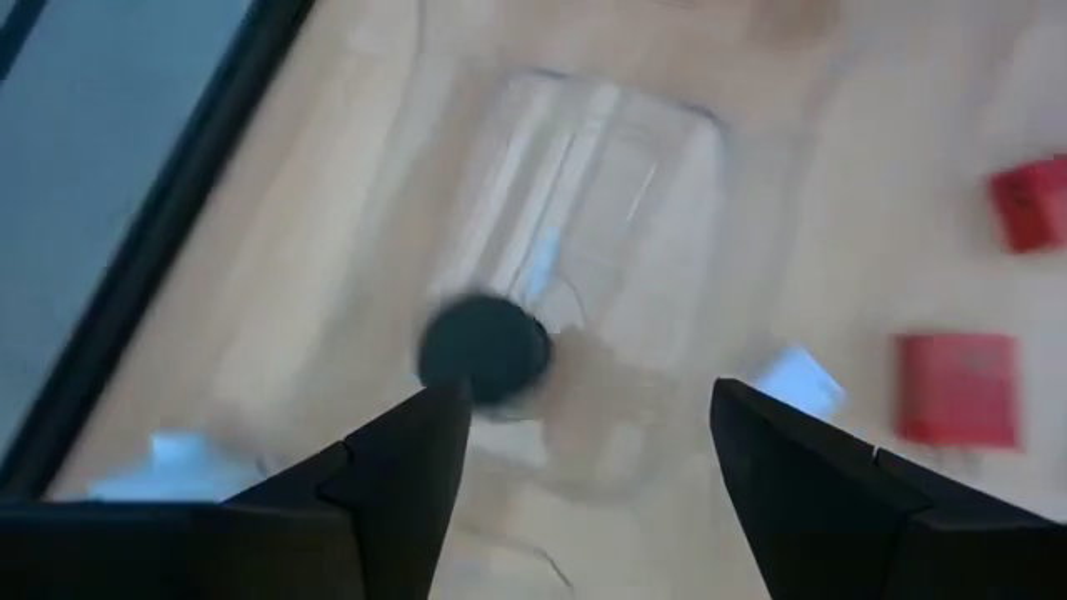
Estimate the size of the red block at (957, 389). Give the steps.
Actual size ≈ 5.3 cm
Endpoints: (957, 334), (957, 445)
Apparent size = 445 - 334 = 111 px
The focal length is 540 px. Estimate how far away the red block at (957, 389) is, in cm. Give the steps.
Depth = focal length × actual size / apparent size = 540 × 5.3 / 111 = 25.8 cm
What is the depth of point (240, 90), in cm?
30.7
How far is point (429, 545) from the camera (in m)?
0.083
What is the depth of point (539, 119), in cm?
30.8
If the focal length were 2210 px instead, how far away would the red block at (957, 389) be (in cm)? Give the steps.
Depth = focal length × actual size / apparent size = 2210 × 5.3 / 111 = 105.5 cm
